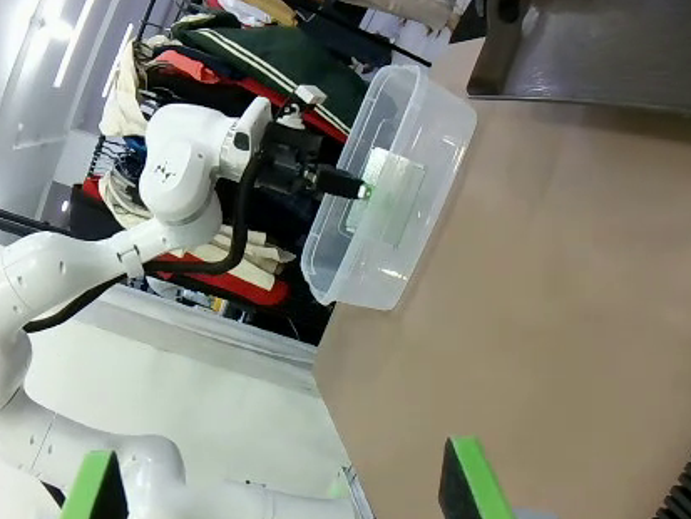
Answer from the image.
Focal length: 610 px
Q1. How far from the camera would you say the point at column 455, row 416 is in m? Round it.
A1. Roughly 0.6 metres.

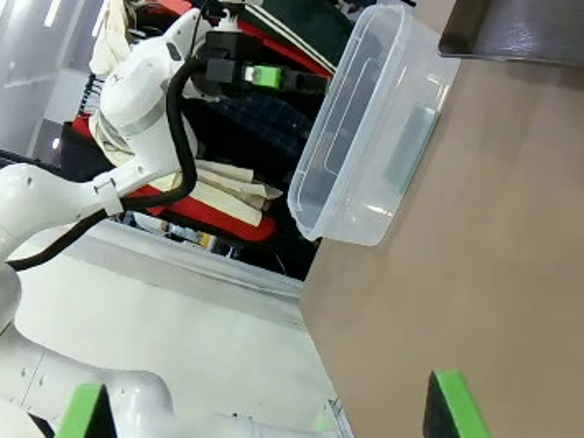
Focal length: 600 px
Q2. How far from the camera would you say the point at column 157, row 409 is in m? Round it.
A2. Roughly 0.9 metres.

